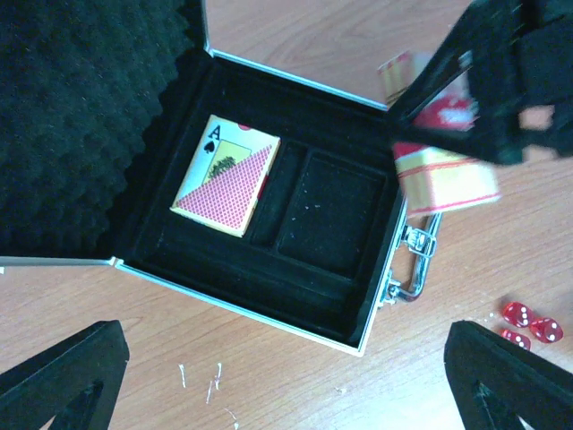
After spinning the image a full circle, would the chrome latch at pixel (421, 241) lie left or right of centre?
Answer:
Right.
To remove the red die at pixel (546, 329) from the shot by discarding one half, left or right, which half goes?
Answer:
Right.
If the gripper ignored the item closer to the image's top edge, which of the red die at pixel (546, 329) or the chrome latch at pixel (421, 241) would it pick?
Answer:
The red die.
